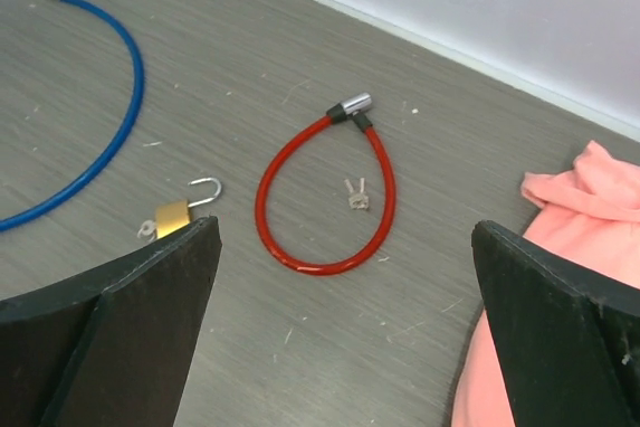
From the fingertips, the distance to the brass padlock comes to 43.2 centimetres.
